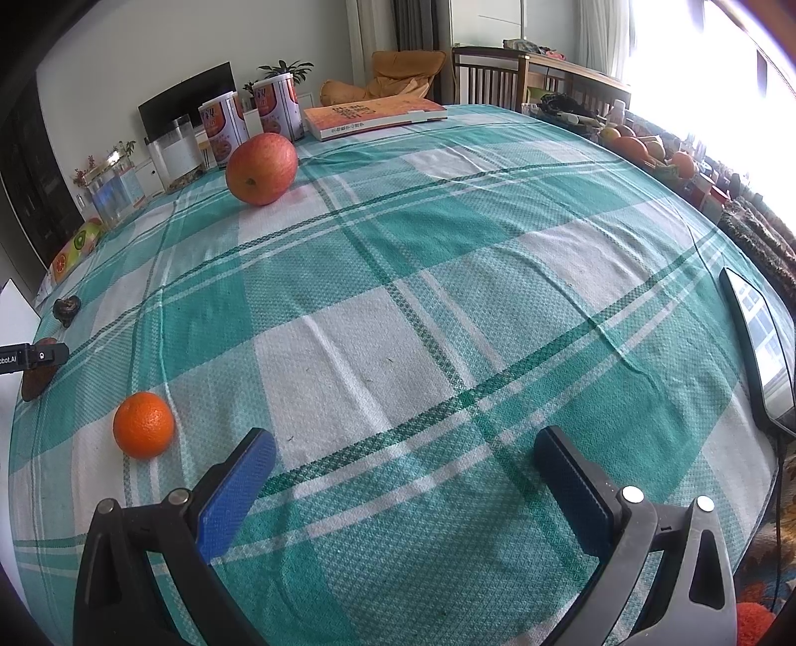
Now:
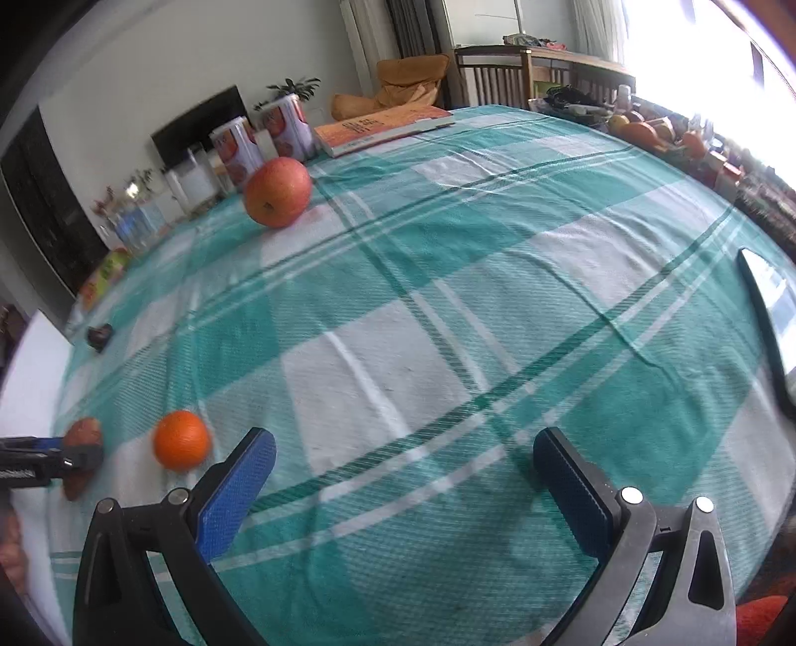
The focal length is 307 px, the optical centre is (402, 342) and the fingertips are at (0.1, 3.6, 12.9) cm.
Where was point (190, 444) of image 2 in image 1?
[153, 430]
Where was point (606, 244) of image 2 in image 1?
[594, 249]
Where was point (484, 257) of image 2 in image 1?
[471, 251]
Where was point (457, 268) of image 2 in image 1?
[444, 260]
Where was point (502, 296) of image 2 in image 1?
[489, 291]
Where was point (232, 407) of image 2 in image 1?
[199, 391]
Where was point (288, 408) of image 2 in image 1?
[260, 395]
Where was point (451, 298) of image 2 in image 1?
[437, 289]
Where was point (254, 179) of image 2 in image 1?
[239, 153]
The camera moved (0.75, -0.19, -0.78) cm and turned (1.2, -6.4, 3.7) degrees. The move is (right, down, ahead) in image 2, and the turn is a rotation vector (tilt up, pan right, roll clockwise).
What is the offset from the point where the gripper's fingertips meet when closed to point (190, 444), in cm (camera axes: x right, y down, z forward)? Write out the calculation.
In image 1: (153, 430)
Lens distortion: too large to triangulate
Depth by eye ~ 11.7 cm
Right of the camera ~ -10.4 cm
Down from the camera ~ 5.0 cm
Offset = (right, down, depth) - fingertips = (-10.4, 5.0, 11.7) - (0.1, 3.6, 12.9) = (-10.5, 1.4, -1.2) cm
Would the fingertips close on that exact spot? no
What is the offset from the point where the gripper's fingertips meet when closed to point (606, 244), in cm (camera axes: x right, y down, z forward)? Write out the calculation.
In image 1: (594, 249)
Lens distortion: too large to triangulate
Depth by eye ~ 16.9 cm
Right of the camera ~ 14.0 cm
Down from the camera ~ -6.8 cm
Offset = (right, down, depth) - fingertips = (14.0, -6.8, 16.9) - (0.1, 3.6, 12.9) = (13.9, -10.4, 4.0) cm
Would the fingertips close on that exact spot? no
